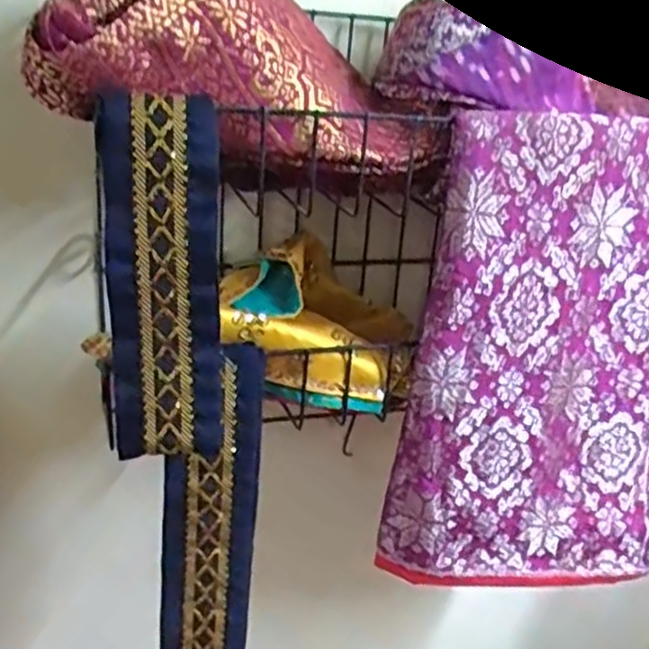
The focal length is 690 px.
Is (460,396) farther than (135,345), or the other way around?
(460,396)

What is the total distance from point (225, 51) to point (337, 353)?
0.558 feet

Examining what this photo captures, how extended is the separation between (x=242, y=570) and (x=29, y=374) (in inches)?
7.52

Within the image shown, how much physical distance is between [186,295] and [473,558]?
263mm

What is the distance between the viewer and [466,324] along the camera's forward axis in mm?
392

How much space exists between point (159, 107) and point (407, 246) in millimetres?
248

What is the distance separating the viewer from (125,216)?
0.31 m

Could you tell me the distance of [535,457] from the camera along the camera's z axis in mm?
439

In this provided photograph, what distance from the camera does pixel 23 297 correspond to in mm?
427

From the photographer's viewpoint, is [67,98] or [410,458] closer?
[67,98]

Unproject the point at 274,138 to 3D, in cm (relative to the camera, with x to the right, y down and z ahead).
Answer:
(-2.5, -9.2, 33.9)

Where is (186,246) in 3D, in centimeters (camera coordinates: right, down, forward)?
(-6.3, -3.6, 31.6)

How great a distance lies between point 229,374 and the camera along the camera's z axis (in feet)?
1.19

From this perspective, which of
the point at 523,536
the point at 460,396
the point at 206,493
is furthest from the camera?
the point at 523,536

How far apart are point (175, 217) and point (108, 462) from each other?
0.798ft

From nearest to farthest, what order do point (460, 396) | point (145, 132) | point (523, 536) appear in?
point (145, 132) < point (460, 396) < point (523, 536)

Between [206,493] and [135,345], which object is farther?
[206,493]

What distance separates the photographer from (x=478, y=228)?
1.234ft

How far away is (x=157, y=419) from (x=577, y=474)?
27.6 centimetres

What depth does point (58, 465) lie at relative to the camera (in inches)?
18.76

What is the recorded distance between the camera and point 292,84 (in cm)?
34.0

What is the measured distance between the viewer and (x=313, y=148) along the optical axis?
13.55 inches

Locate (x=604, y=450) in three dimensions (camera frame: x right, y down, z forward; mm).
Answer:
(180, 81, 455)
